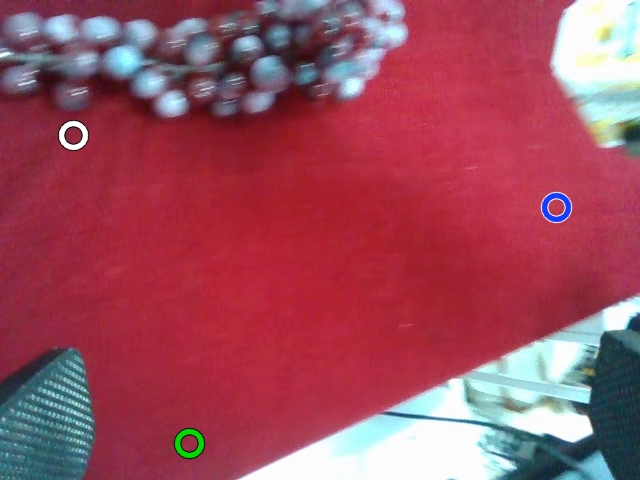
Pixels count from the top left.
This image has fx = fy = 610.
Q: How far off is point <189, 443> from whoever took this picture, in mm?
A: 382mm
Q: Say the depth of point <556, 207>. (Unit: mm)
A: 573mm
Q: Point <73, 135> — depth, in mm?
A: 357mm
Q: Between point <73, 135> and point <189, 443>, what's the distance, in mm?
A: 199mm
